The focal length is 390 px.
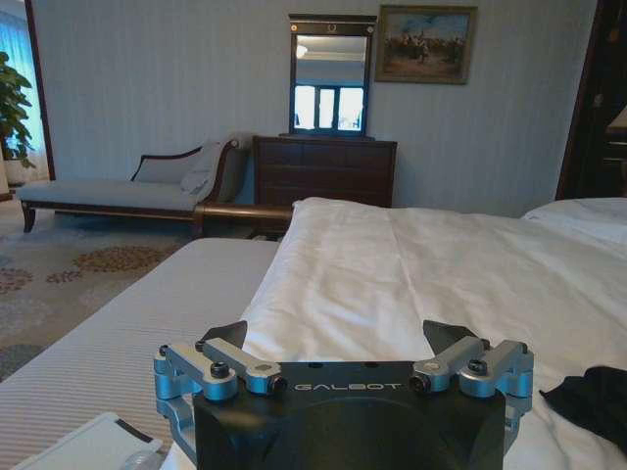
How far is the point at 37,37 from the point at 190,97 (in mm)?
1449

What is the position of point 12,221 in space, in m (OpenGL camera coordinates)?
(-2.722, 0.165, -3.436)

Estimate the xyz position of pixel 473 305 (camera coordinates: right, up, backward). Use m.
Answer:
(0.296, -0.124, -0.726)

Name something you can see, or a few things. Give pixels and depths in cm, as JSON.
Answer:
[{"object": "T-shirt", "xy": [592, 399], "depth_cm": 46.2}]

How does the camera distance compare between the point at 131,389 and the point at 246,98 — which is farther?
the point at 246,98

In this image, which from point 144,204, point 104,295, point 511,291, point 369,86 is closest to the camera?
point 511,291

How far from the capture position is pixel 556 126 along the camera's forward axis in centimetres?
337.7

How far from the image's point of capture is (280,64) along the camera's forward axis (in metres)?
3.378

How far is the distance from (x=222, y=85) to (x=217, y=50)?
0.293 metres

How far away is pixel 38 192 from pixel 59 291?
1.392 meters

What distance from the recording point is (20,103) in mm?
4180

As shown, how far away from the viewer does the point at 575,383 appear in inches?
19.32

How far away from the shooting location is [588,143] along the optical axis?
127.57 inches

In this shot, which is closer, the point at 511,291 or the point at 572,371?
the point at 572,371

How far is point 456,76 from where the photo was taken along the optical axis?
10.896 feet

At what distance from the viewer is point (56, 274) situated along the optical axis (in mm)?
2344

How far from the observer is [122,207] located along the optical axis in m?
3.040

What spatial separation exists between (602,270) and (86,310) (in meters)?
2.111
